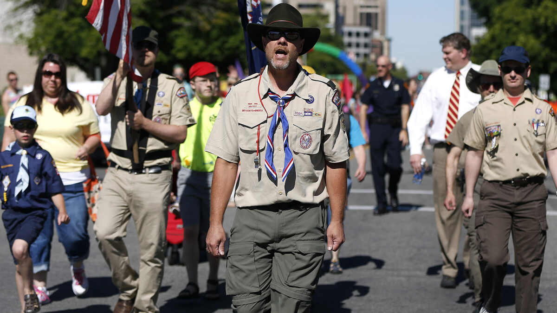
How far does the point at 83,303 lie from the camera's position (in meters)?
12.9

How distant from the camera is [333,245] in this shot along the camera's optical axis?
8375 millimetres

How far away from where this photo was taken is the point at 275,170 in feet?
26.8

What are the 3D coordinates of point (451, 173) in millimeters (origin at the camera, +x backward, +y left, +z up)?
(-12984, -1551, -154)

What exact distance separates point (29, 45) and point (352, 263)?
55554 millimetres

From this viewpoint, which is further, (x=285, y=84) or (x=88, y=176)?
(x=88, y=176)

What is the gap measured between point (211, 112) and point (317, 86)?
5.51m

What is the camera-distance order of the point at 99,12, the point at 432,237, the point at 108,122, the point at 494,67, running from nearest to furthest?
the point at 99,12 < the point at 494,67 < the point at 432,237 < the point at 108,122

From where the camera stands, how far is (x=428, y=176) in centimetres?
3434

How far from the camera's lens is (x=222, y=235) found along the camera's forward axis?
329 inches

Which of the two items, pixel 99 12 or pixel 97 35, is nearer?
pixel 99 12

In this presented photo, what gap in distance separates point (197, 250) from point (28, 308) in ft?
8.42

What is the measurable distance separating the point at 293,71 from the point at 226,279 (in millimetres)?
1276

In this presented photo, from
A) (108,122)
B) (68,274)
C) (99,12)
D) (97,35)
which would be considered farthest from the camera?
(97,35)

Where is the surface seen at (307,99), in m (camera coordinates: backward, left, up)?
(-8.31, -0.16, 0.33)

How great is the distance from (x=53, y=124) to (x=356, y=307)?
3.14m

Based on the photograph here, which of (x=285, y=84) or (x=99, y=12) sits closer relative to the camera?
(x=285, y=84)

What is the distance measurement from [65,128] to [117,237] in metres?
2.01

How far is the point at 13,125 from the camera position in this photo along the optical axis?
1169 centimetres

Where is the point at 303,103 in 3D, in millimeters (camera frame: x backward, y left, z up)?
(-8289, -145, 306)

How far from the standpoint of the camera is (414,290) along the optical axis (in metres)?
14.0

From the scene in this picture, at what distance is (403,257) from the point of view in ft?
55.5

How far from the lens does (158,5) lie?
79.9 meters
